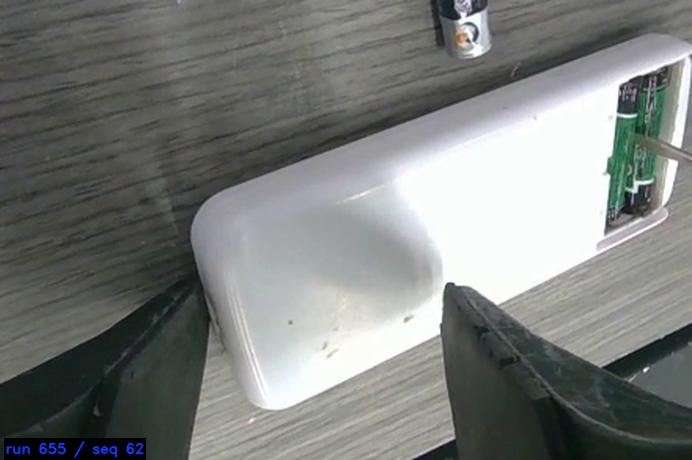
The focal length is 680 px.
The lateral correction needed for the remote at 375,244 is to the right.
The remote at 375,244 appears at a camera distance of 14 cm.
